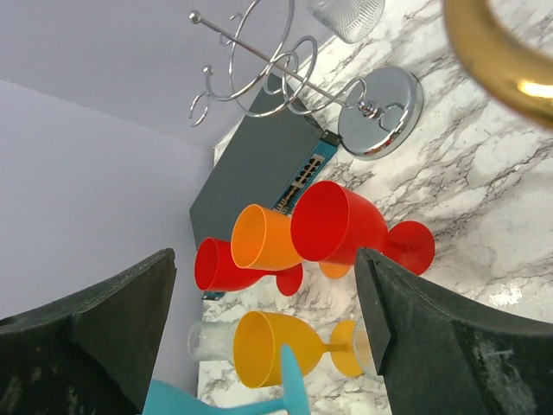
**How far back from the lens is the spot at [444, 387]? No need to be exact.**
That's 7 centimetres.

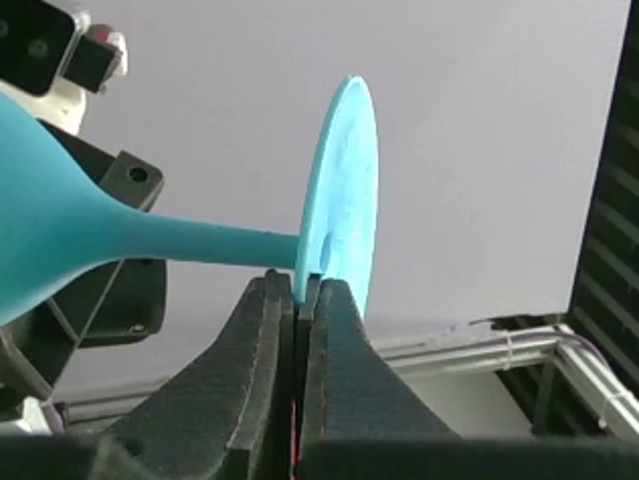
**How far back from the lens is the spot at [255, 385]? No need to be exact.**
That's 9 centimetres.

